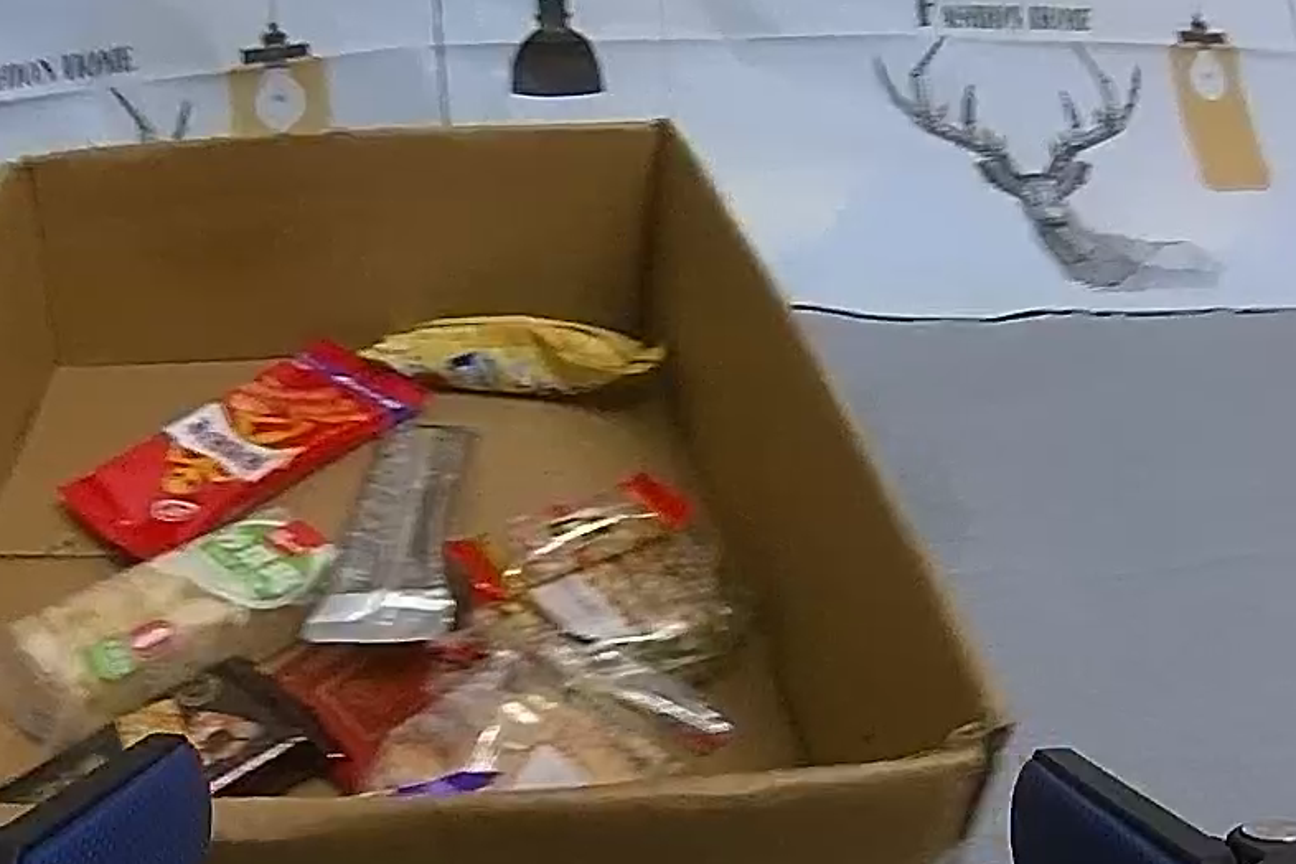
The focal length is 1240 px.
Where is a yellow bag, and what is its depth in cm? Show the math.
Location: (516, 355)
Opposite edges: (368, 346), (659, 367)
Span in the image = sqrt((659 - 368)^2 + (367 - 346)^2) = 292 px
Real span ≈ 12.0 cm
Distance = focal length * real span / span in the image = 1240 * 12.0 / 292 = 51.0 cm
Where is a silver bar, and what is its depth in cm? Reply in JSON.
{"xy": [399, 551], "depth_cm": 36.9}
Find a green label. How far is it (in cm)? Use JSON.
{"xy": [145, 627], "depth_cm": 33.7}
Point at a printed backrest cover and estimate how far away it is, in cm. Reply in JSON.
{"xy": [624, 15], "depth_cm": 70.0}
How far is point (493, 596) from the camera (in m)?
0.347
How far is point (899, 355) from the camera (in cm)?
58.5
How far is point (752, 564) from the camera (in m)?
0.374
